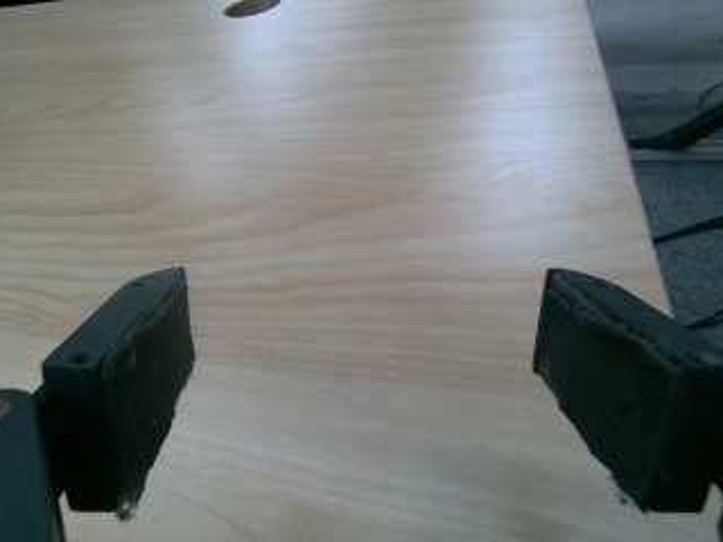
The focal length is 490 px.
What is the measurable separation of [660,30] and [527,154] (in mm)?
2150

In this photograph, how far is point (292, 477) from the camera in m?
0.128

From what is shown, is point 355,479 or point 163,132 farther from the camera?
point 163,132

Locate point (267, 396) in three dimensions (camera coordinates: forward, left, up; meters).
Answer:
(0.145, 0.028, -0.038)

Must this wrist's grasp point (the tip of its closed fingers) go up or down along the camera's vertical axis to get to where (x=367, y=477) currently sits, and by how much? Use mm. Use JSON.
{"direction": "down", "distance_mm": 47}

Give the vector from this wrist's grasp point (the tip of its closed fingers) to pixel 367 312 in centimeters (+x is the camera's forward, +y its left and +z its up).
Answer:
(5.1, -0.1, -0.7)

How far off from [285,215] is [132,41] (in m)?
0.293

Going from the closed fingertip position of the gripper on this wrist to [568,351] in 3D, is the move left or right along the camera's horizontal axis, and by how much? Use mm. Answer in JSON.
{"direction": "right", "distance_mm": 36}

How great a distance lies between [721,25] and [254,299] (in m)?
2.329

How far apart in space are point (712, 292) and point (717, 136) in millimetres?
598

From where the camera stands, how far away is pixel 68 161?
10.29 inches

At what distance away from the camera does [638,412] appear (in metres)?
0.072

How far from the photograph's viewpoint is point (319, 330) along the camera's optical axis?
6.32 inches

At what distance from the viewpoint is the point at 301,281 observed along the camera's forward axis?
0.177 meters

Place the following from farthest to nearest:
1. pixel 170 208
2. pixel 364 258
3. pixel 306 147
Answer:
pixel 306 147, pixel 170 208, pixel 364 258

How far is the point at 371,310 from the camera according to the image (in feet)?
0.539

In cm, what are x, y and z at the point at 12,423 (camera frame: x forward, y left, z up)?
(5.5, 4.1, -1.8)

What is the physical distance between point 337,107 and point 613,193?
144mm

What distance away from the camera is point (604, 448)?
8.0 cm

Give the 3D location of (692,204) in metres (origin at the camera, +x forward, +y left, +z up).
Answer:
(1.258, -0.806, 0.163)

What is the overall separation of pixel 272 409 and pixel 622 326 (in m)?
0.098

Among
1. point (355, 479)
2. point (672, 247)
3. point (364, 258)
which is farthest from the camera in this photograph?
point (672, 247)

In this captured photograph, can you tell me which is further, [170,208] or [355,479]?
[170,208]

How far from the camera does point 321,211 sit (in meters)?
0.204

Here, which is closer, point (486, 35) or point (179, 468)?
point (179, 468)

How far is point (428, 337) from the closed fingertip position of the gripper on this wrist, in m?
0.048

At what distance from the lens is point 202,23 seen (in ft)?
1.302
